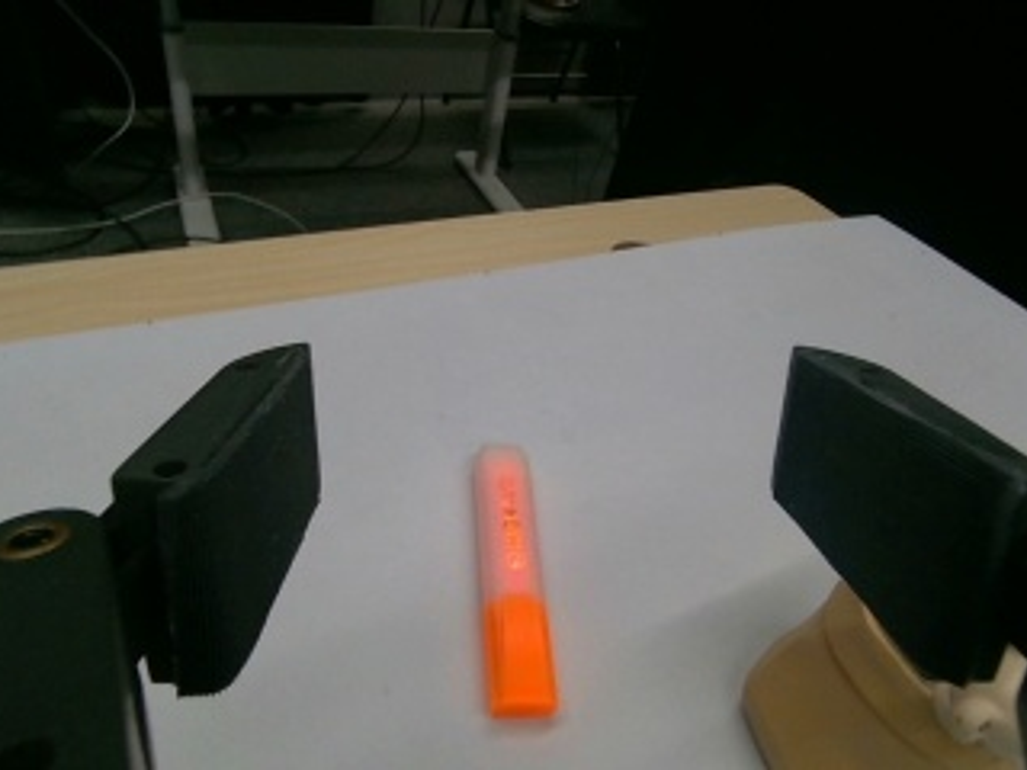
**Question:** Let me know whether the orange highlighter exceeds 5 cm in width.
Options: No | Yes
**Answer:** No

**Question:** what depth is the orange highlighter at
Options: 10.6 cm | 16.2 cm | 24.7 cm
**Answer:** 24.7 cm

